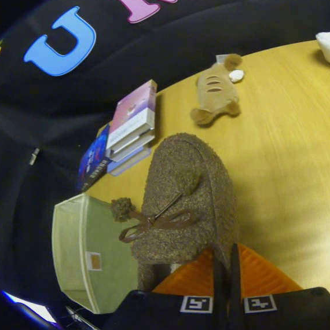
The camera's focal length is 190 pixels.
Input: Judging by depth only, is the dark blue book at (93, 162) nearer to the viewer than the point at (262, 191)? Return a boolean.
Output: false
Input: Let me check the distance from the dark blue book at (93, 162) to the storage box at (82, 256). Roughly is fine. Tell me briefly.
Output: Just about 0.42 m.
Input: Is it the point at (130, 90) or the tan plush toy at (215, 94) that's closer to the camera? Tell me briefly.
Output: The tan plush toy at (215, 94) is closer to the camera.
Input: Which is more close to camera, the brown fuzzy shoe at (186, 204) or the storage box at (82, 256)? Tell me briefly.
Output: The brown fuzzy shoe is closer to the camera.
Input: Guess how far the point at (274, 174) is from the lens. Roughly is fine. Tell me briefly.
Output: About 0.29 m.
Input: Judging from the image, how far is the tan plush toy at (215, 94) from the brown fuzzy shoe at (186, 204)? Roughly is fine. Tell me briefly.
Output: My estimate is 0.36 m.
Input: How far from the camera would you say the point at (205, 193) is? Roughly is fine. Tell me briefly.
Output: Somewhere near 0.14 m.
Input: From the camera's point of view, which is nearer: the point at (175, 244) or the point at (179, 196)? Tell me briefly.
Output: Going with the point at (175, 244).
